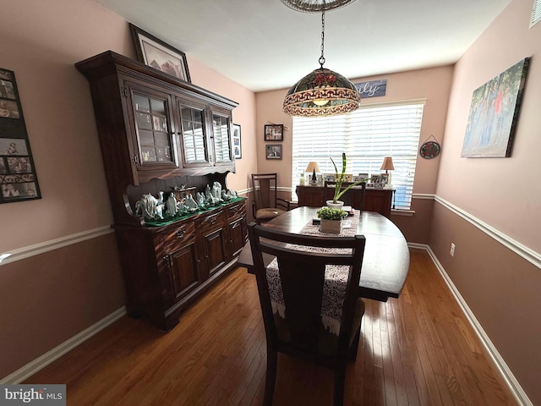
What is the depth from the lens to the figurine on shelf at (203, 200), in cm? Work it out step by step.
Opposite edges: (197, 192), (205, 208)
True size across the view ≈ 19.4 cm
Size in pixels = √((205 - 197)² + (208 - 192)²) = 18 px
Focal length ≈ 210 px
Distance = focal length × true size / size in pixels = 210 × 19.4 / 18 = 226.3 cm
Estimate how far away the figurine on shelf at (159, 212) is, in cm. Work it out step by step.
Opposite edges: (159, 203), (158, 219)
True size across the view ≈ 13.3 cm
Size in pixels = √((159 - 158)² + (219 - 203)²) = 16 px
Distance = focal length × true size / size in pixels = 210 × 13.3 / 16 = 174.6 cm
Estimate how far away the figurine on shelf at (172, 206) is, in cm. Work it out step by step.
Opposite edges: (171, 192), (172, 217)
True size across the view ≈ 21.8 cm
Size in pixels = √((172 - 171)² + (217 - 192)²) = 25 px
Distance = focal length × true size / size in pixels = 210 × 21.8 / 25 = 183.1 cm
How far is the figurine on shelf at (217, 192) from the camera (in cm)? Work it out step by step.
Opposite edges: (214, 181), (216, 202)
True size across the view ≈ 25.4 cm
Size in pixels = √((216 - 214)² + (202 - 181)²) = 21 px
Distance = focal length × true size / size in pixels = 210 × 25.4 / 21 = 254.0 cm
